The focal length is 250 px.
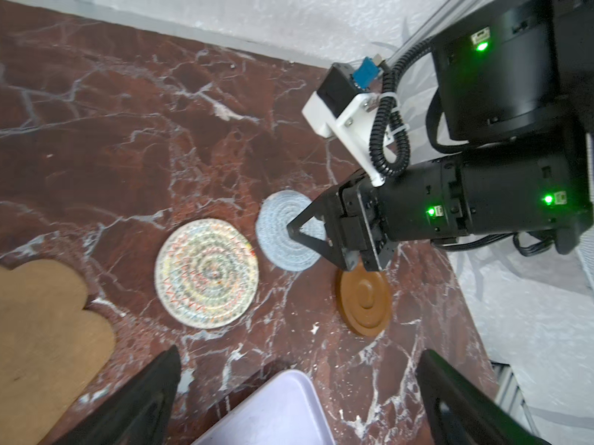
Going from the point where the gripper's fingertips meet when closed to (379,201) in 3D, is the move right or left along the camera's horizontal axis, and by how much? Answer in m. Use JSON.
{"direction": "right", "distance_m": 0.066}

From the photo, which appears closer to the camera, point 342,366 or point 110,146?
point 110,146

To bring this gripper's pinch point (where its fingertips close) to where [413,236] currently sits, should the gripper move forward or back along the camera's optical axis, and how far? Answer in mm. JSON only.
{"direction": "forward", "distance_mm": 100}

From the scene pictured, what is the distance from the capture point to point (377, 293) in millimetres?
394

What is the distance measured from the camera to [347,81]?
186 mm

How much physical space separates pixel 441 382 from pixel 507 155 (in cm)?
13.6

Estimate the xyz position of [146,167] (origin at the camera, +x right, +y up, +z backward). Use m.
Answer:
(-0.158, 0.055, -0.263)

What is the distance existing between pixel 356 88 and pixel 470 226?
12.2cm

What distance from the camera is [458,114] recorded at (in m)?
0.14

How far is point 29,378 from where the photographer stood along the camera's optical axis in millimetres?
178

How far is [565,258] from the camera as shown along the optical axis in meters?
0.47

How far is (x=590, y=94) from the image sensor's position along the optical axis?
0.11 meters

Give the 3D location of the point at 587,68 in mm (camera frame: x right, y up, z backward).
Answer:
(130, 64, -111)

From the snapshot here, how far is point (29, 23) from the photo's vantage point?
0.785 ft

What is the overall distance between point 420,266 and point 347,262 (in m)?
0.35

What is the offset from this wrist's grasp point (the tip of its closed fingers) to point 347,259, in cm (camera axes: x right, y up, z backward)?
(4.4, 2.1, -12.0)

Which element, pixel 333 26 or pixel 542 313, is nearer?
pixel 333 26

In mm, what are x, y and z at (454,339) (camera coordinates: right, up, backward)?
(310, -215, -490)

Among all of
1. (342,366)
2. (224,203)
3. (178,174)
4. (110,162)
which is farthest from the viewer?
(342,366)

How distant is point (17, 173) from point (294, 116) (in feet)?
1.07

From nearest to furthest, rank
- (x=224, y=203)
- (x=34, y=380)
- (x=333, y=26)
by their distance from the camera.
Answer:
(x=34, y=380)
(x=224, y=203)
(x=333, y=26)

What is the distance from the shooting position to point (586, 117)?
0.382ft

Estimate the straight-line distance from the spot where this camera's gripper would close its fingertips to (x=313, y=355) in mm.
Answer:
243

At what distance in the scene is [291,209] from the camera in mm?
347

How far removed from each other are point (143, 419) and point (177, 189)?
0.23 meters

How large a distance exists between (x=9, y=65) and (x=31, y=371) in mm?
243

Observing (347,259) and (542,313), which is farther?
(542,313)
